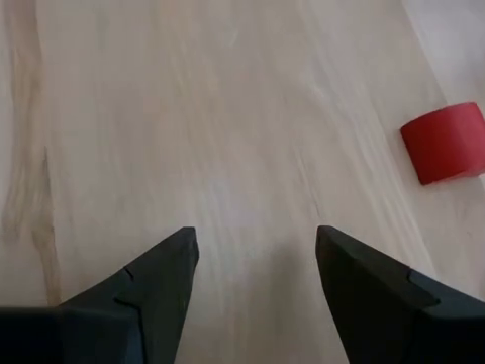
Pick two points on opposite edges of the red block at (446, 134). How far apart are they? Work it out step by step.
Actual size ~ 3.1 cm
Opposite edges: (437, 110), (464, 176)
Apparent size = sqrt((464 - 437)**2 + (176 - 110)**2) = 71 px
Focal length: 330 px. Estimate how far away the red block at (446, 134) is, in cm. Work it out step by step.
Distance = focal length * actual size / apparent size = 330 * 3.1 / 71 = 14.4 cm
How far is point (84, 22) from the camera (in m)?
0.124
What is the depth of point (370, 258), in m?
0.080
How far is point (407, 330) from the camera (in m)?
0.061
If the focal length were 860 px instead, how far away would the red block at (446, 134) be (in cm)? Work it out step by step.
Distance = focal length * actual size / apparent size = 860 * 3.1 / 71 = 37.5 cm
